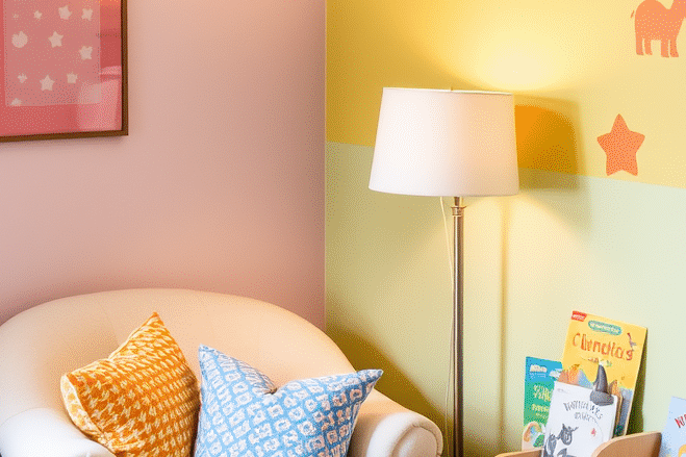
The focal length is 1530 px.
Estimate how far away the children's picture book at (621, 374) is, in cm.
338.9
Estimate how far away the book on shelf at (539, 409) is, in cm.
359.0
